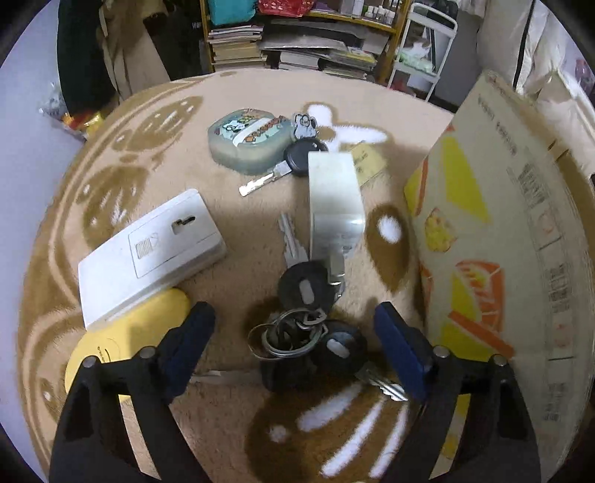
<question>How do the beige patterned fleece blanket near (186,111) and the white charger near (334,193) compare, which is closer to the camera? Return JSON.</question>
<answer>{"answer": "white charger"}</answer>
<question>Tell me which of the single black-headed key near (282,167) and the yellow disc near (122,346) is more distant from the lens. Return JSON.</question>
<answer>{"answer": "single black-headed key"}</answer>
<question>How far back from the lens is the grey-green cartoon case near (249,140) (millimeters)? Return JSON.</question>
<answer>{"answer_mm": 138}</answer>
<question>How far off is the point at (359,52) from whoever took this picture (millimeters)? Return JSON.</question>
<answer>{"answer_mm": 643}</answer>
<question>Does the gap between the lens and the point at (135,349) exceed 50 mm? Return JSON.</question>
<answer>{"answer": true}</answer>
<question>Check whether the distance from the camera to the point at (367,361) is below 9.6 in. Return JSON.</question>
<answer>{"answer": true}</answer>
